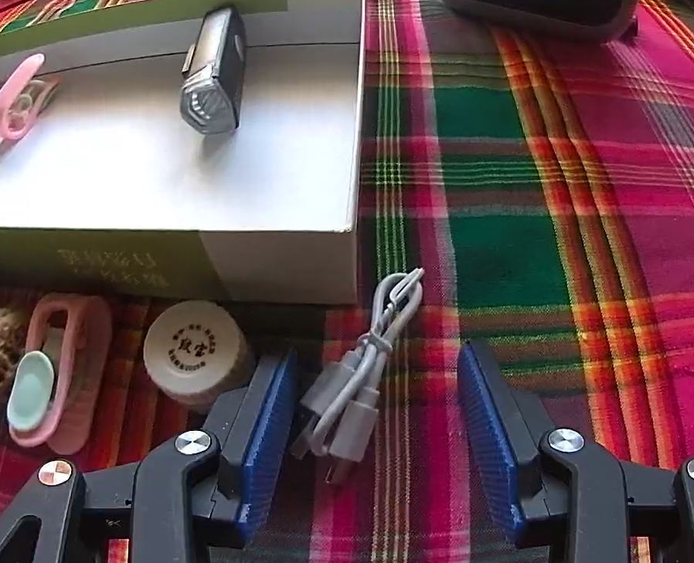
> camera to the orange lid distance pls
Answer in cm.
Not in frame.
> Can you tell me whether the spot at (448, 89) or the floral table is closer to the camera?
Not in view.
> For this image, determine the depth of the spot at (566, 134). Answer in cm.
17.7
